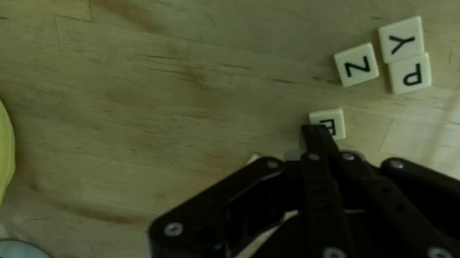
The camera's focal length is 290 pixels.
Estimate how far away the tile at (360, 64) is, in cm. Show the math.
Real span: about 1.9 cm
Opposite edges: (338, 71), (376, 59)
Span in the image = sqrt((376 - 338)^2 + (71 - 59)^2) = 40 px
Distance from the camera = focal length * real span / span in the image = 290 * 1.9 / 40 = 13.8 cm
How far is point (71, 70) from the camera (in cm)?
17.3
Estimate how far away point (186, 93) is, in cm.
17.2
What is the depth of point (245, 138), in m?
0.183
